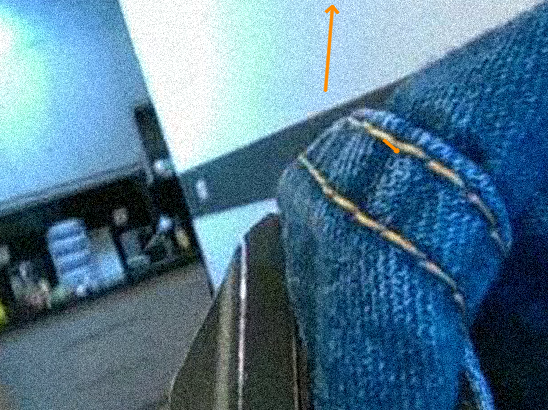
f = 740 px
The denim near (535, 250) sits 3.1in from the camera.
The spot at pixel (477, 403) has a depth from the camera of 2.9in.
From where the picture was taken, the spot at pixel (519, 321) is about 3.3in away.
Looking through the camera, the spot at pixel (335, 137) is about 3.1in away.
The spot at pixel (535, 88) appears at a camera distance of 2.8in.
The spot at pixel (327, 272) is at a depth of 2.7in.
